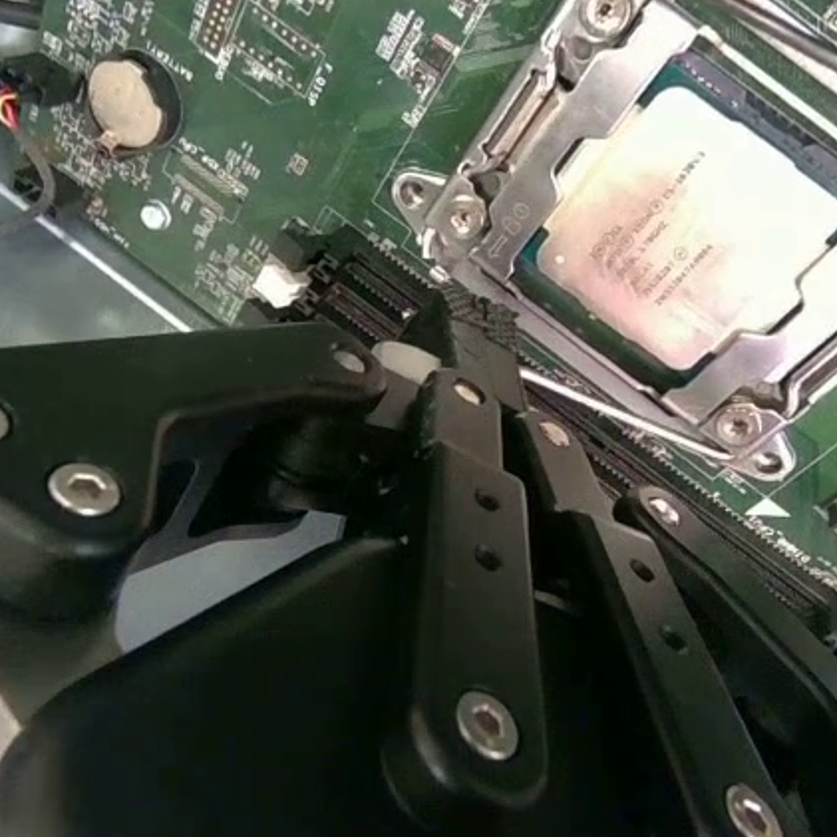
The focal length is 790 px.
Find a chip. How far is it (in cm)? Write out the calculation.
Position in the image: (682, 257)
Opposite edges: (579, 154), (790, 309)
Apparent size = √((790 - 579)² + (309 - 154)²) = 262 px
Physical size ≈ 4.8 cm
Distance from the camera = focal length × physical size / apparent size = 790 × 4.8 / 262 = 14.5 cm
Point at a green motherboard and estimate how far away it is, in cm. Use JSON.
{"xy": [338, 46], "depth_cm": 15.8}
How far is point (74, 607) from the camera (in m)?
0.069
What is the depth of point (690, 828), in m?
0.063
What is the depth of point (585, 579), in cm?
9.3
